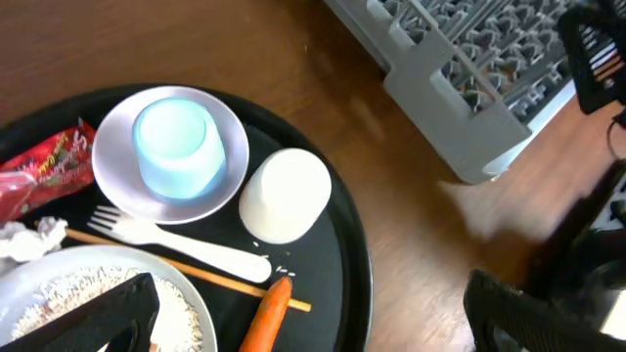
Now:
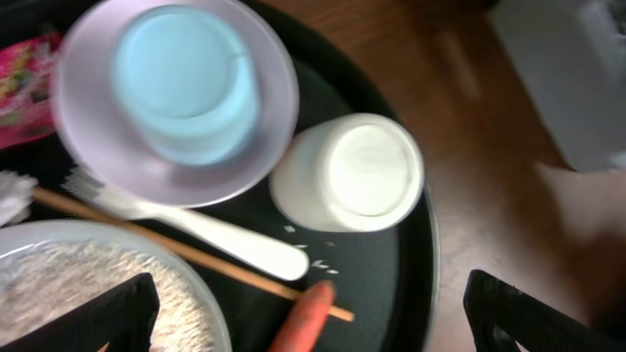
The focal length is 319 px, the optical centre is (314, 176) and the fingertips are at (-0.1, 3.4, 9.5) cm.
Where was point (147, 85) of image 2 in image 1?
[155, 141]
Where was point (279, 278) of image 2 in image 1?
[250, 281]
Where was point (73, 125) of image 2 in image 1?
[102, 176]
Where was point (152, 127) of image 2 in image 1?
[159, 165]
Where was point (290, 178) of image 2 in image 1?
[250, 200]
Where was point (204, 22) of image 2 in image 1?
[187, 106]
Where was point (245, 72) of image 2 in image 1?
[212, 131]
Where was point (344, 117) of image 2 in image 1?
[276, 152]
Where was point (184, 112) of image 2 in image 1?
[178, 155]
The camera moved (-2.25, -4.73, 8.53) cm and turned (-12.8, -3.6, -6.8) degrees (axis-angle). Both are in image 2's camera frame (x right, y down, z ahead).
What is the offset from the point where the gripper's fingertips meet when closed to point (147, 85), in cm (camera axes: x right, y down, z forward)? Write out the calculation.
In image 1: (155, 141)
Lens distortion: small
With the camera's turn undone = (155, 141) rotated by (12.8, 3.6, 6.8) degrees = (181, 50)
Parallax in y = 50 - 85 = -35 px
Pixels from centre = 50 - 176 = -126 px
Depth = (focal length * move down - pixels from centre * move ahead) / parallax = (319 * (-4.73) - (-126) * 8.53) / (-35) = (-1508.87 - (-1074.78)) / (-35) = -434.09 / (-35) = 12.4 cm
Right of the camera = (x - centre x) * depth / focal length = (147 - 314) * 12.4 / 319 = -6.5 cm
Down from the camera = (y - centre y) * depth / focal length = (85 - 176) * 12.4 / 319 = -3.5 cm
From the fingertips = (right, down, depth) - fingertips = (-6.5, -3.5, 12.4) - (-0.1, 3.4, 9.5) = (-6.4, -6.9, 2.9) cm
Is that point where the fingertips would close? no
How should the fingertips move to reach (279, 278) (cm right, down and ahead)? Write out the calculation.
In image 1: (250, 281)
Lens distortion: small
With the camera's turn undone = (250, 281) rotated by (12.8, 3.6, 6.8) degrees = (266, 199)
Parallax in y = 199 - 278 = -79 px
Pixels from centre = 199 - 176 = 23 px
Depth = (focal length * move down - pixels from centre * move ahead) / parallax = (319 * (-4.73) - 23 * 8.53) / (-79) = (-1508.87 - 196.19) / (-79) = -1705.06 / (-79) = 21.6 cm
Right of the camera = (x - centre x) * depth / focal length = (279 - 314) * 21.6 / 319 = -2.4 cm
Down from the camera = (y - centre y) * depth / focal length = (278 - 176) * 21.6 / 319 = 6.9 cm
From the fingertips = (right, down, depth) - fingertips = (-2.4, 6.9, 21.6) - (-0.1, 3.4, 9.5) = (-2.3, 3.5, 12.1) cm
Is that point where the fingertips would close? no
